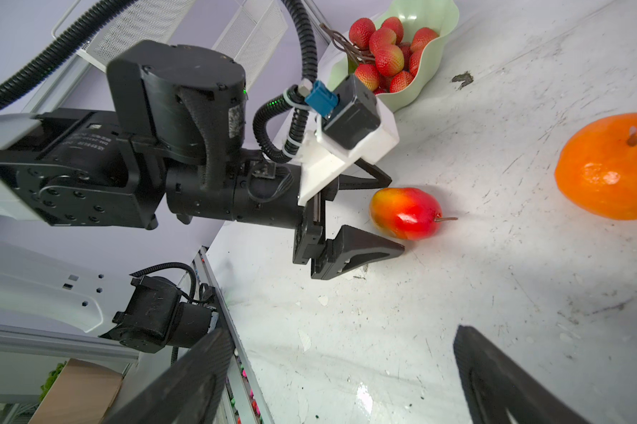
Is the fruit bowl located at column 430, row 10 less than 80 centimeters from where the fingers end?
A: Yes B: No
=> A
How far does the orange sit to either side of the jaws?
A: 16.0 centimeters right B: 16.0 centimeters left
=> A
Along the gripper's axis, how far is the orange ahead of the jaws?
A: 3.7 centimeters B: 6.5 centimeters
=> B
What is the up/down distance the TCP must travel in the tool frame to align with the orange?
A: 4.2 centimeters down B: 4.2 centimeters up
=> B
